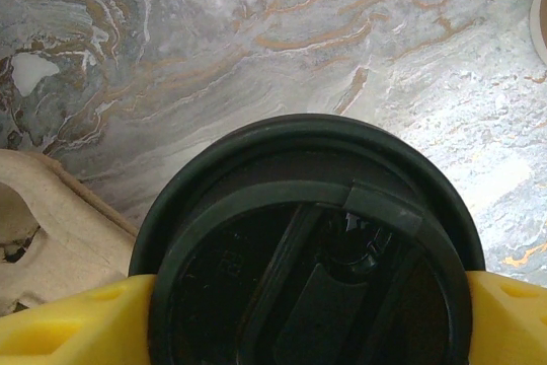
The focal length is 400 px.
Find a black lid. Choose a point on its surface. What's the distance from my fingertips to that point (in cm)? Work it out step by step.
Where the fingertips would meet: pixel (309, 297), depth ≈ 9.3 cm
Black lid: pixel (311, 248), depth ≈ 8.1 cm
Ahead = object depth - fingertip depth = 8.1 - 9.3 = -1.2 cm
Right of the fingertips ≈ 0.0 cm
Down from the fingertips ≈ -1.4 cm
Total distance = √(ahead² + right² + down²) = √((-1.2)² + 0.0² + (-1.4)²) = 1.8 cm
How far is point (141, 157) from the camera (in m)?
0.187
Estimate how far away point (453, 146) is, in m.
0.188
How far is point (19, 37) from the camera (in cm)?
18.1
